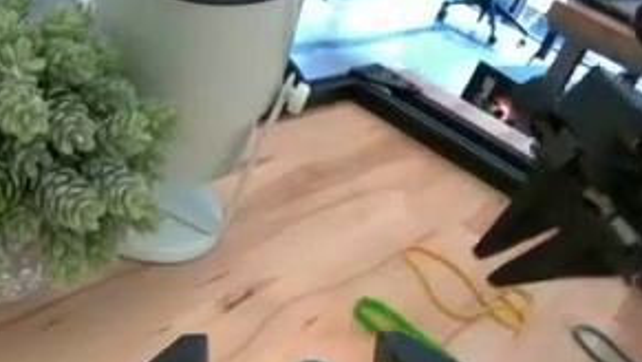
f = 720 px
What depth would a depth sensor at the camera report for the surface at (47,197)? Round it.
Answer:
10 inches.
Depth of the surface at (618,360) from the viewer? Round it.
Answer:
20 inches.
closer one? the surface at (115,182) / the surface at (186,307)
Answer:
The surface at (115,182).
In this picture, how far from the camera is the surface at (241,98)? Round it.
Answer:
14 inches.
Camera-to-surface at (78,332) range? Round it.
Answer:
13 inches.
Depth of the surface at (554,263) from the viewer? Round it.
Answer:
18 inches.
How far would I have to move to get from the surface at (186,307) to the surface at (241,98) in a straight line? Round it.
Answer:
5 inches.
